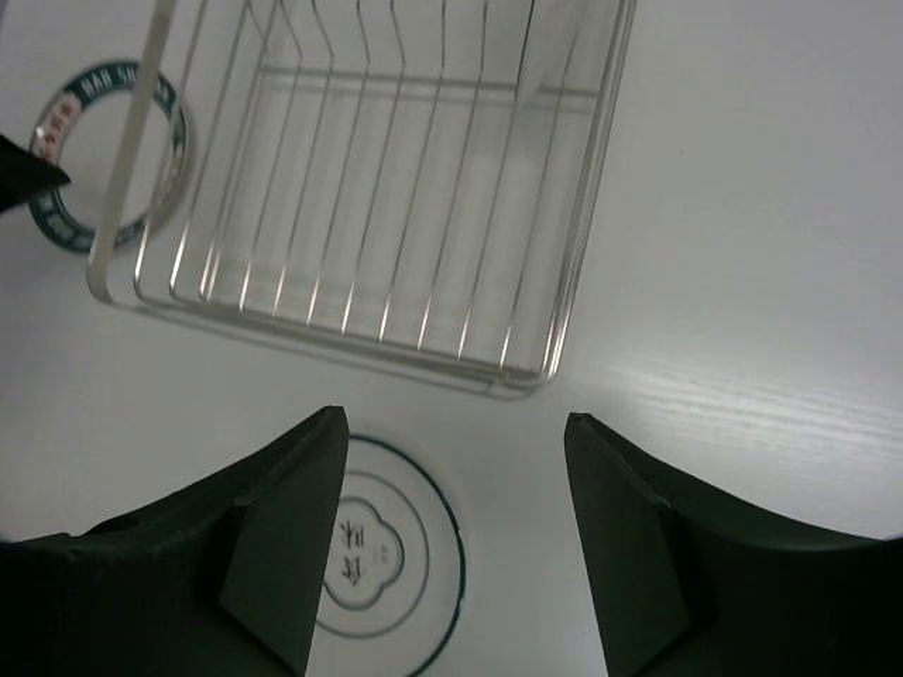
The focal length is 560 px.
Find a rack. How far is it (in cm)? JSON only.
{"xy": [384, 212], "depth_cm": 42.5}
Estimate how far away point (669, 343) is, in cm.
36.2
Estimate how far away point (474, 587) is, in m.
0.377
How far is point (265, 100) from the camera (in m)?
0.465
